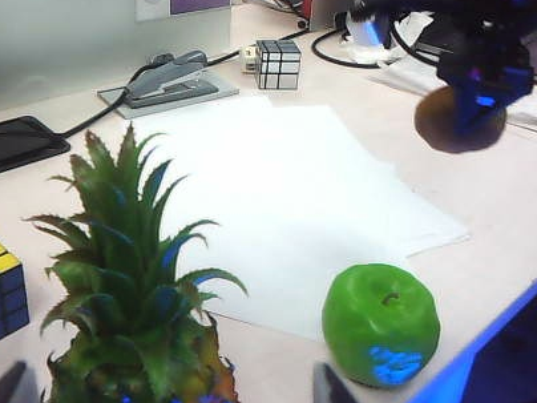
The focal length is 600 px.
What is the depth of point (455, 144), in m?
0.471
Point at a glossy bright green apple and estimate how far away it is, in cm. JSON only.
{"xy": [380, 315], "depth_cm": 40.4}
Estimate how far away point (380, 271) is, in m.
0.435
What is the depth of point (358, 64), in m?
0.993
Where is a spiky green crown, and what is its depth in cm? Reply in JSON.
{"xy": [129, 307], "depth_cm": 26.8}
